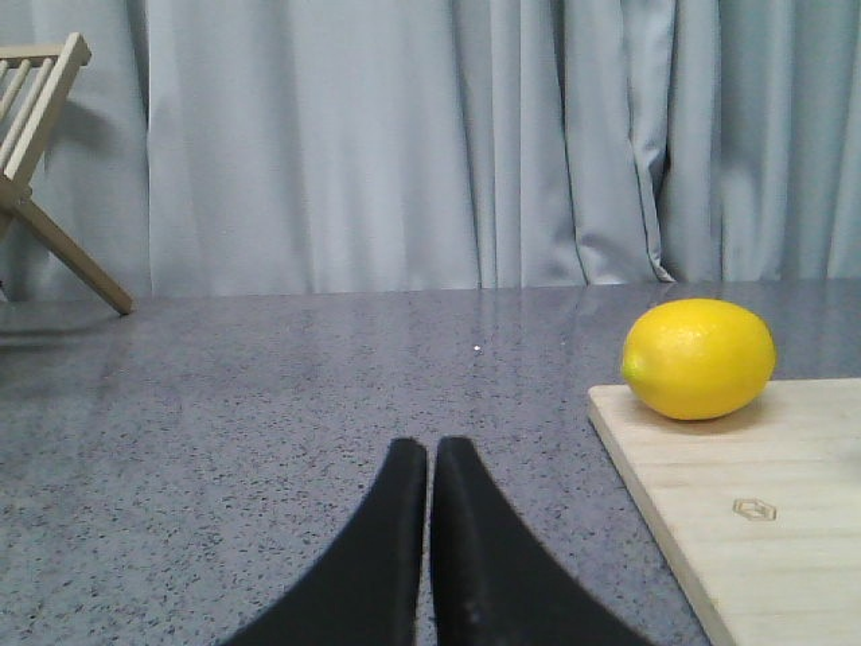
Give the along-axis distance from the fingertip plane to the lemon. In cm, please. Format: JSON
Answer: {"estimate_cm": 20.6}
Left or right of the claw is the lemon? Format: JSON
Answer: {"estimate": "right"}
